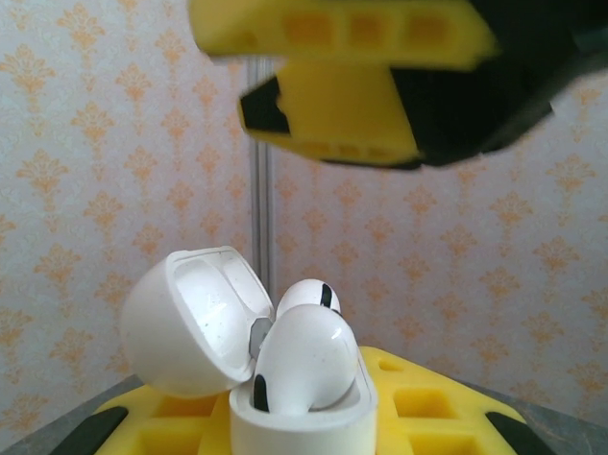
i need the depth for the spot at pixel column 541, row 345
around 60.6 centimeters
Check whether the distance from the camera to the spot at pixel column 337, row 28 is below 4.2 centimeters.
nope
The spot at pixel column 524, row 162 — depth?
around 56.8 centimeters
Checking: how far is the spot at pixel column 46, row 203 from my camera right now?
around 48.3 centimeters
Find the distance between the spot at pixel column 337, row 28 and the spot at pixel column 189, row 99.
around 64.3 centimeters
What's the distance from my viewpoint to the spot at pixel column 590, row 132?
around 51.9 centimeters
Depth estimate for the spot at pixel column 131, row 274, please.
around 60.3 centimeters
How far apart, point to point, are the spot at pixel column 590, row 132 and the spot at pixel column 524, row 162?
around 8.5 centimeters
